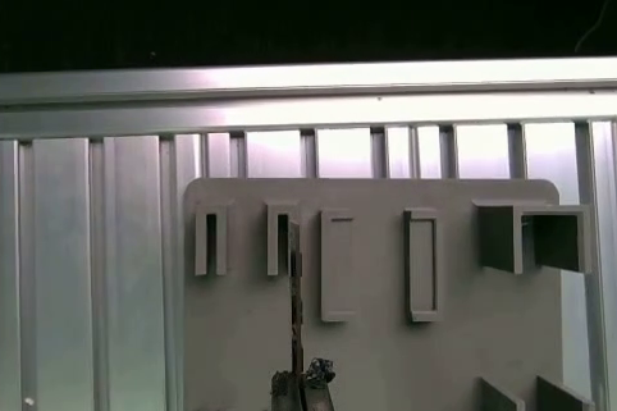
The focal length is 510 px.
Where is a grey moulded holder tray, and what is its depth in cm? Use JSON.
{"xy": [430, 277], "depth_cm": 26.9}
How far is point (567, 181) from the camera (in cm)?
28.9
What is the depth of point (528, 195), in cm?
28.2
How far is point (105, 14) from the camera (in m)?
1.077
